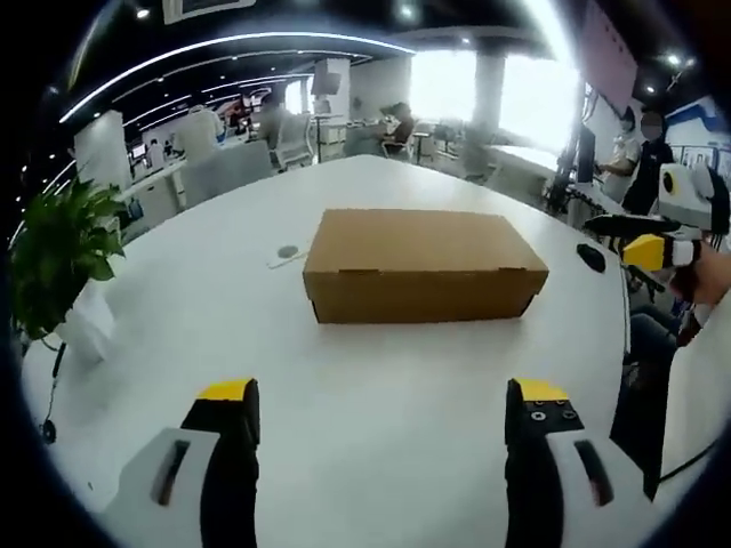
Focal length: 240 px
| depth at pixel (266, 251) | 441 millimetres |
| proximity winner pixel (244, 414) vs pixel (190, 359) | pixel (244, 414) |
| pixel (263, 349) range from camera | 276 millimetres |
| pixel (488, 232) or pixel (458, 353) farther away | pixel (488, 232) |
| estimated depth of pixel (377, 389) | 244 millimetres |
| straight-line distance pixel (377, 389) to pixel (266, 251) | 343 millimetres |
